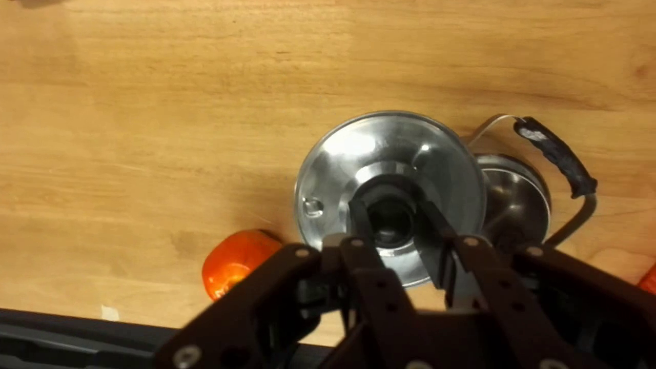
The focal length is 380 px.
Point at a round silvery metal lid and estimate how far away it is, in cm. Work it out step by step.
Location: (388, 142)
Endpoints: (295, 186), (477, 167)
Apparent span = sqrt((477 - 295)^2 + (186 - 167)^2) = 183 px
True span: about 9.1 cm
Depth = focal length * true span / apparent span = 380 * 9.1 / 183 = 18.9 cm
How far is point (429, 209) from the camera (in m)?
0.162
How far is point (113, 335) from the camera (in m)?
0.979
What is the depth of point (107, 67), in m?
0.353
